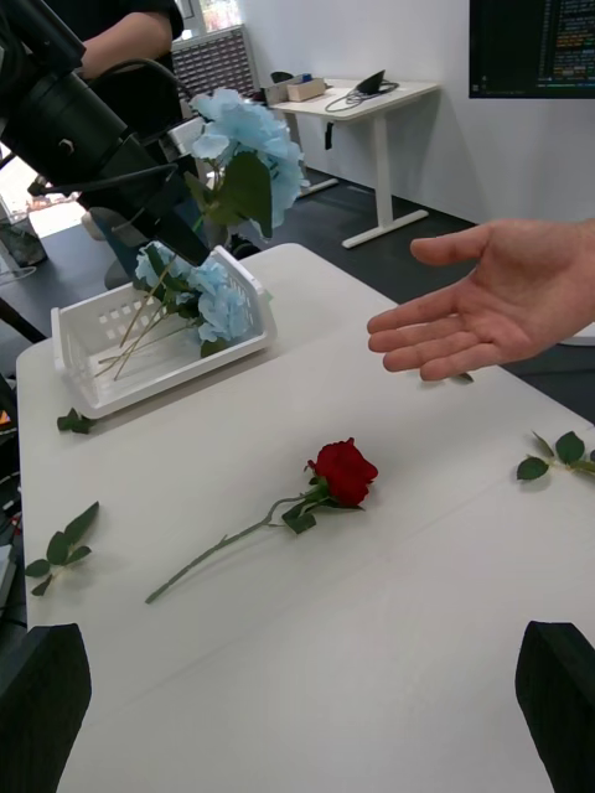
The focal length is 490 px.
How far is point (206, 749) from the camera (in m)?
0.436
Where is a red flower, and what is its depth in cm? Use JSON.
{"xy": [346, 472], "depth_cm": 58.1}
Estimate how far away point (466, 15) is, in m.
2.136
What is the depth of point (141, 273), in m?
0.839
